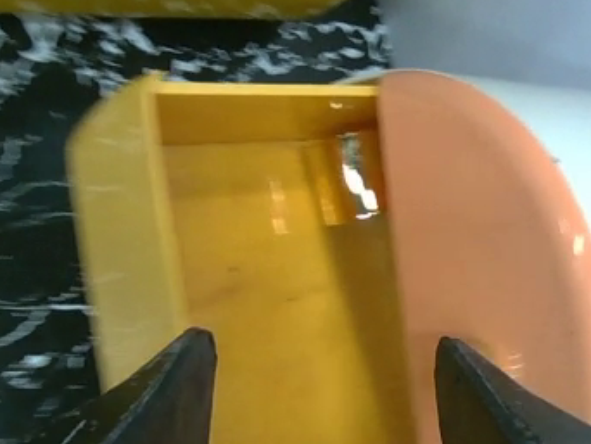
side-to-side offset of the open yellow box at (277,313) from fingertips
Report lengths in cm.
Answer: 2.4 centimeters to the left, roughly.
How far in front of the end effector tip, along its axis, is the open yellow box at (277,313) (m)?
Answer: About 0.104 meters, forward only.
